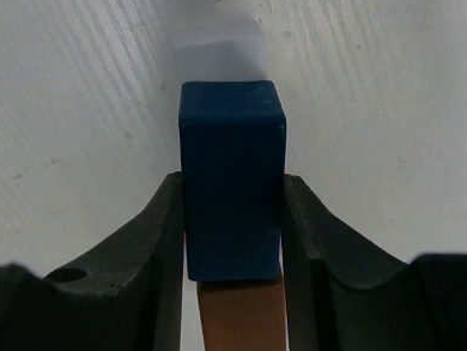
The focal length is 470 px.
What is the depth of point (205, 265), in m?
0.145
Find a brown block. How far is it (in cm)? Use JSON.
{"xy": [242, 312], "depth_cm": 15.4}
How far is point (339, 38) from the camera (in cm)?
16.4
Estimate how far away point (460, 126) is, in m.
0.183
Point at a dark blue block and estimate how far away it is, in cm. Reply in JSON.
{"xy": [231, 121], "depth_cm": 12.9}
